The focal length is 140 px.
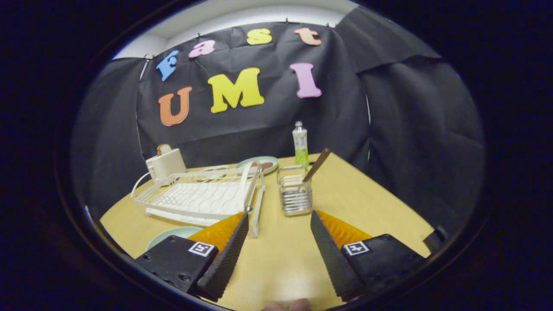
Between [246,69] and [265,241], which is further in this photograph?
[246,69]

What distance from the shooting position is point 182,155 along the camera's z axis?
0.785m

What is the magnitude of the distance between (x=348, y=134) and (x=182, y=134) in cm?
110.6

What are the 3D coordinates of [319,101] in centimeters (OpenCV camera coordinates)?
(24.0, -40.8, 76.7)

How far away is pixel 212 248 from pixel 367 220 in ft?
0.960

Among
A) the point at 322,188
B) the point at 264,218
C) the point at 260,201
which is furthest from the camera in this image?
the point at 322,188

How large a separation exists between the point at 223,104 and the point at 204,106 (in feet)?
0.444

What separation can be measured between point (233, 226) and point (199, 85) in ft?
3.167

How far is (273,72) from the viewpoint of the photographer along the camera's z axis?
0.693m

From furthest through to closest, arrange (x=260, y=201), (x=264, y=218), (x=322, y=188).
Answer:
(x=322, y=188) > (x=260, y=201) > (x=264, y=218)

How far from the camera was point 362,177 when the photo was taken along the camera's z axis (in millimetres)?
421

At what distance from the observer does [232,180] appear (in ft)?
1.682

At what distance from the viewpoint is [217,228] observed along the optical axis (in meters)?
0.102

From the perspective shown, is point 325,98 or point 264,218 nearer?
point 264,218

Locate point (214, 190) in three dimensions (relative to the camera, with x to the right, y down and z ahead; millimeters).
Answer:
(-221, 123, 423)

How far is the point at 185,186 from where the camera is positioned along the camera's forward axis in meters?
0.437

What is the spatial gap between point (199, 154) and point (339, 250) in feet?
3.053

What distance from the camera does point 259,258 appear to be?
16.9cm

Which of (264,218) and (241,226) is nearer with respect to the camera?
(241,226)

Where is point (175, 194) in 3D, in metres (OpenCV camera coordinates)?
(-0.389, 0.150, 0.390)

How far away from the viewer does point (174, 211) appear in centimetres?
20.9

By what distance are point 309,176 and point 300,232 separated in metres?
0.128

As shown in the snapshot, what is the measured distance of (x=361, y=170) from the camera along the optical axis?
897 mm
